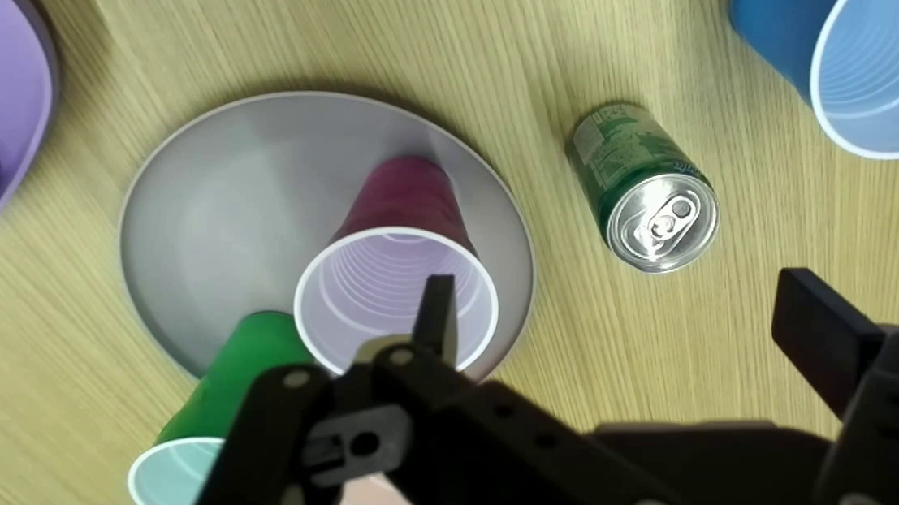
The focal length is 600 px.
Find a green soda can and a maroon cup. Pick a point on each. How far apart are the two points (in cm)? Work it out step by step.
Green soda can: pixel (624, 150), depth ≈ 29.6 cm
Maroon cup: pixel (402, 202), depth ≈ 28.9 cm
Gap across the image ≈ 11.2 cm
Depth gap = 29.6 - 28.9 = 0.7 cm
Distance = √(gap across the image² + depth gap²) = √(11.2² + 0.7²) = 11.2 cm
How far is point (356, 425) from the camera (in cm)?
11.3
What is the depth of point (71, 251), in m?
0.39
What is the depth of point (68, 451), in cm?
47.6
